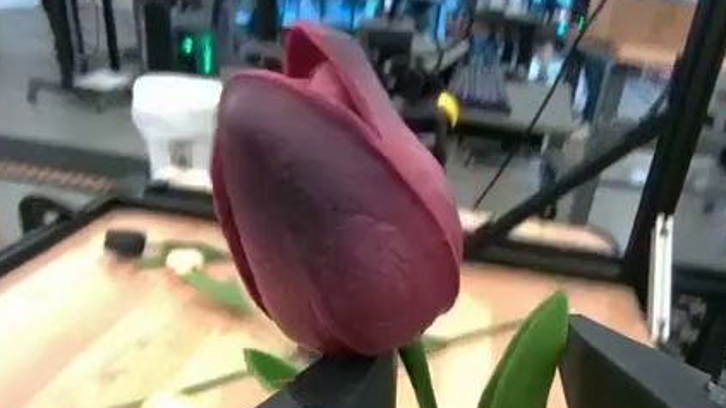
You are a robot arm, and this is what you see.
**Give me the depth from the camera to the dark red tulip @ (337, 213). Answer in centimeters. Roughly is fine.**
Roughly 8 centimeters from the viewpoint.

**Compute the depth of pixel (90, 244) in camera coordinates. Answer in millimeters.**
I'd estimate 730 millimeters.

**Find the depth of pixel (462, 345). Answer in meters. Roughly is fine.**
It's about 0.58 meters away.

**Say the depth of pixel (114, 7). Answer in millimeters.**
It's about 5030 millimeters away.

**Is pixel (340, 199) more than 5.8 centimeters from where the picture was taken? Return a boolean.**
true

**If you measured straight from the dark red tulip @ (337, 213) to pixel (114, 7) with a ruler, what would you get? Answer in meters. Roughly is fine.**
Close to 5.60 meters.

